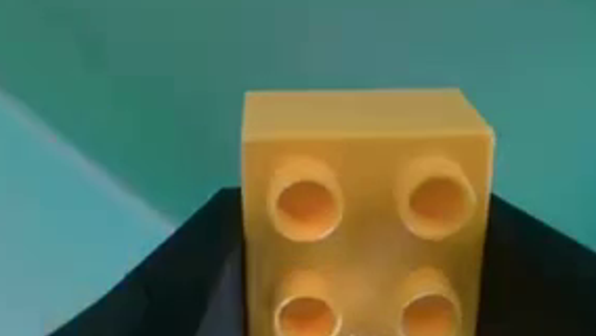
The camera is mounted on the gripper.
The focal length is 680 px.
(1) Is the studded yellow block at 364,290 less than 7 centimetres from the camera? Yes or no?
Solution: no
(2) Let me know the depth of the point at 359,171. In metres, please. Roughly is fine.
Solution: 0.09 metres from the camera.
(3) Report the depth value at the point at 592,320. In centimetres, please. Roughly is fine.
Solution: It's about 7 centimetres away.
